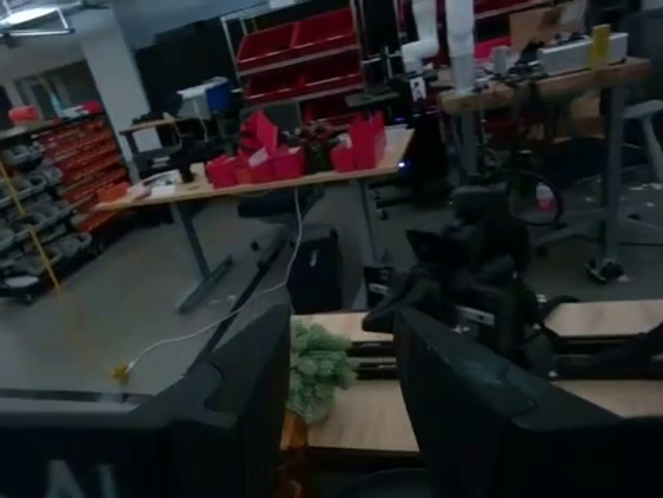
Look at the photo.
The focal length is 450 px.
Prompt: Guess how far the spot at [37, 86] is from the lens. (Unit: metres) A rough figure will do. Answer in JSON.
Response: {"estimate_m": 4.8}

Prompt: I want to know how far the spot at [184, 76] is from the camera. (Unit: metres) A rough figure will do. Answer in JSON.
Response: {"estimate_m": 4.6}

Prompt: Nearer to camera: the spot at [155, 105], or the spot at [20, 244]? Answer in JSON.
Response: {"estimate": "spot at [20, 244]"}

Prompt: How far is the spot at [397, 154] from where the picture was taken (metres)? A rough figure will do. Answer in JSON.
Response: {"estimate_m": 2.1}

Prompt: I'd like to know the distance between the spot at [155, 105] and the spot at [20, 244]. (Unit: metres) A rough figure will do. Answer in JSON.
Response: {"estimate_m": 2.0}

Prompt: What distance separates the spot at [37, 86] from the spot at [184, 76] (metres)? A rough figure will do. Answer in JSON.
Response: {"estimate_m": 1.7}

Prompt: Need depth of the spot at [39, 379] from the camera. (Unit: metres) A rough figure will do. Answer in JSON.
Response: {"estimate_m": 2.6}

